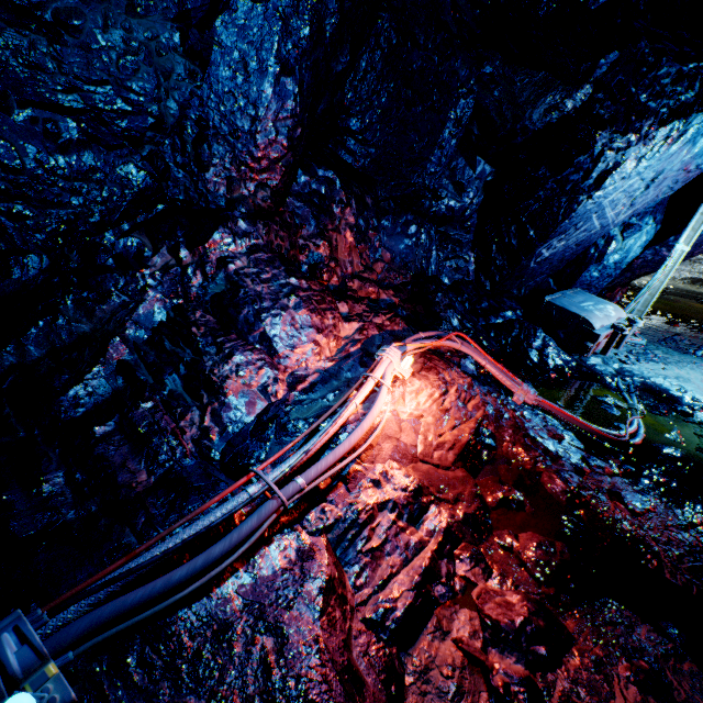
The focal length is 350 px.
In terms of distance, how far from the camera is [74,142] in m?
2.34

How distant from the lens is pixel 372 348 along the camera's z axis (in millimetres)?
3807

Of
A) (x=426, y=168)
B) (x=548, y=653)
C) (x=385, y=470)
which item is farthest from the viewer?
(x=426, y=168)

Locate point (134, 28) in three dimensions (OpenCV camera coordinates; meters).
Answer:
(-1.31, -1.95, 2.12)

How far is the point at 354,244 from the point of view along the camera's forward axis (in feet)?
14.0

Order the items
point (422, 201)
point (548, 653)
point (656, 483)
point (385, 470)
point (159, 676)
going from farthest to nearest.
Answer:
1. point (422, 201)
2. point (656, 483)
3. point (385, 470)
4. point (548, 653)
5. point (159, 676)

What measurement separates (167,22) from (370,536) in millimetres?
3498

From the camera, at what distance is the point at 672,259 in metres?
6.56

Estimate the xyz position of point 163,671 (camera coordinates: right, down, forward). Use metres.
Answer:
(-0.75, 1.28, 1.41)

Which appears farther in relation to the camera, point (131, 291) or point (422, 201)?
point (422, 201)

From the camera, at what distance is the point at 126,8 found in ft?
6.57

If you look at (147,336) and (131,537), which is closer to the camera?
(131,537)

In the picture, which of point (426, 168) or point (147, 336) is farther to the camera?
point (426, 168)

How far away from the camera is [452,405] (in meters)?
3.54

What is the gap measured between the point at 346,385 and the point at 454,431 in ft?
3.72

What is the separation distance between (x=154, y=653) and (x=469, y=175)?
5689mm

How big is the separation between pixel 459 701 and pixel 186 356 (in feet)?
8.78

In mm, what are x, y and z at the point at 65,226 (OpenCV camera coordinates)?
(-2064, -899, 2535)

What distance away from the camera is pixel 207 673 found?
1.41 metres

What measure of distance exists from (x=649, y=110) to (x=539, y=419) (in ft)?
13.2

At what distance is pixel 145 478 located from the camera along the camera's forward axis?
6.93 ft

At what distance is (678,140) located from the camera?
4746 millimetres

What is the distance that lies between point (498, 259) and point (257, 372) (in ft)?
17.1
